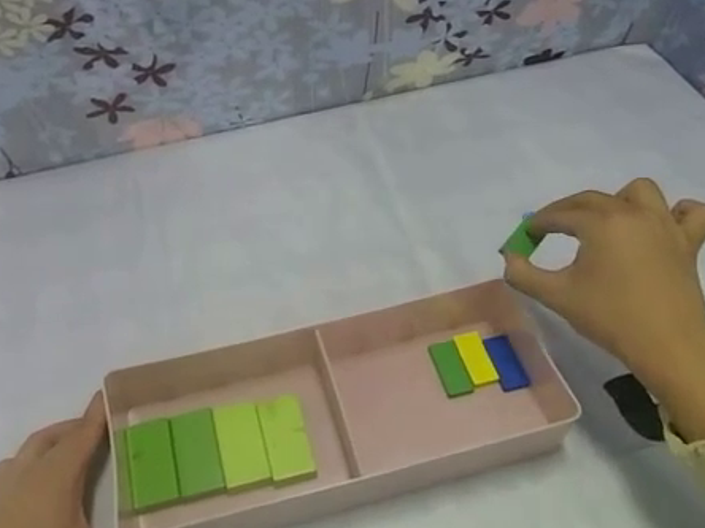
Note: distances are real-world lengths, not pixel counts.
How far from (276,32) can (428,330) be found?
303 millimetres

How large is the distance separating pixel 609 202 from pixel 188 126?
1.341ft

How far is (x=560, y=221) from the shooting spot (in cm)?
49.4

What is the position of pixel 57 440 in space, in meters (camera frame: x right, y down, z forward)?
(-0.196, 0.127, 0.532)

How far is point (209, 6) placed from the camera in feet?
1.908

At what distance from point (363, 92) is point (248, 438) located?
389 mm

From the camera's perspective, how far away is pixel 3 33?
0.547 m

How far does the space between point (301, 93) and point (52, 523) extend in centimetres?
44.7

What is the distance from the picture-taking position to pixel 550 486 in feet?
1.791

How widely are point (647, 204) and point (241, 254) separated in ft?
1.088

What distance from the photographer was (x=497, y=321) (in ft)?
1.988

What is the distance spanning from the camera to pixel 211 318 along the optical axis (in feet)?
2.022

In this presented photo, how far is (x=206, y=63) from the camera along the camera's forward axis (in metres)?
0.643

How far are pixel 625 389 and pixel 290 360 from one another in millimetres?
224

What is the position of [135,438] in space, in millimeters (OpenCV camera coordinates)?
(-149, 129, 550)

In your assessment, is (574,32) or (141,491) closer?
(141,491)

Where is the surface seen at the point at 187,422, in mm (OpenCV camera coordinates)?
(-114, 119, 553)

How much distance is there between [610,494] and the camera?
0.544m

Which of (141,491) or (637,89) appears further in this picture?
(637,89)

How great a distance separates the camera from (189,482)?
0.532 metres
